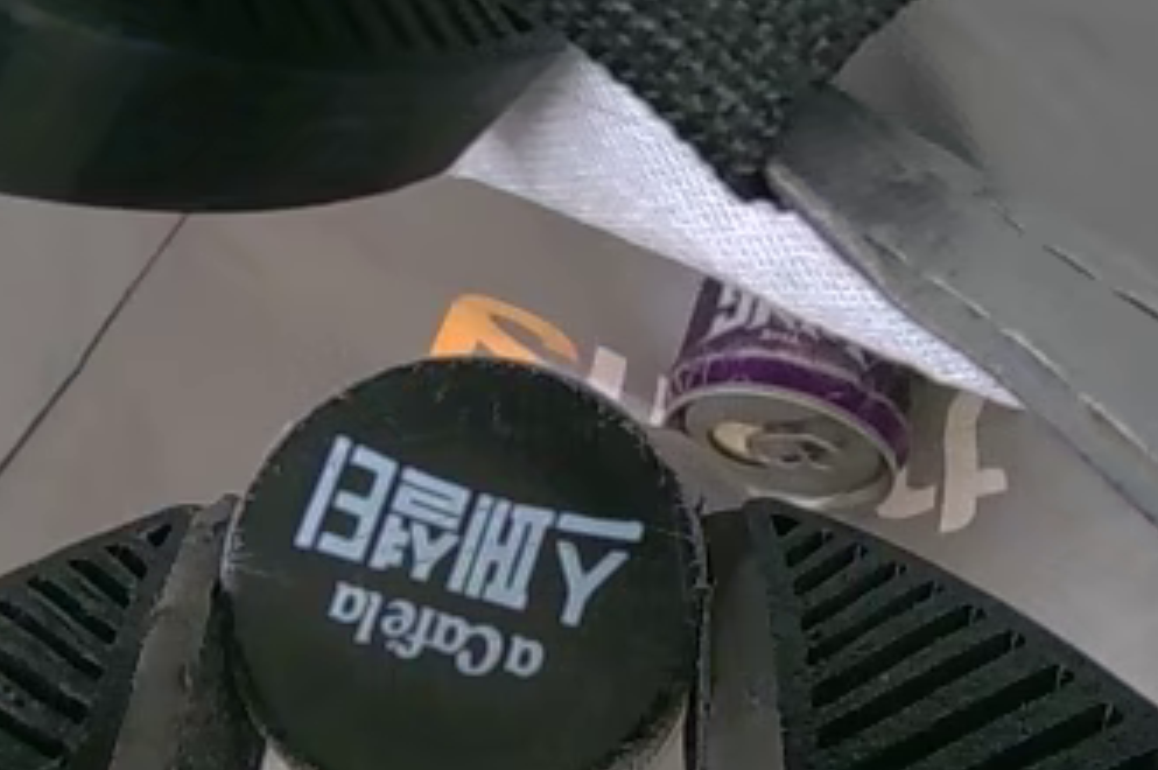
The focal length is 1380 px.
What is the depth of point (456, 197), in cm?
38.8
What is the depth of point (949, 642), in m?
0.097
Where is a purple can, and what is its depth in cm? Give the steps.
Position in the image: (799, 411)
Endpoints: (681, 357), (902, 463)
Span in the image = √((902 - 681)² + (463 - 357)²) = 245 px
Actual span ≈ 5.3 cm
Distance = focal length × actual span / span in the image = 1380 × 5.3 / 245 = 29.9 cm
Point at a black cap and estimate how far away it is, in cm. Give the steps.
Position in the image: (467, 551)
Endpoints: (263, 473), (674, 720)
Span in the image = √((674 - 263)² + (720 - 473)²) = 480 px
Actual span ≈ 3.7 cm
Distance = focal length × actual span / span in the image = 1380 × 3.7 / 480 = 10.6 cm
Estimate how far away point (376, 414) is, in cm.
11.0
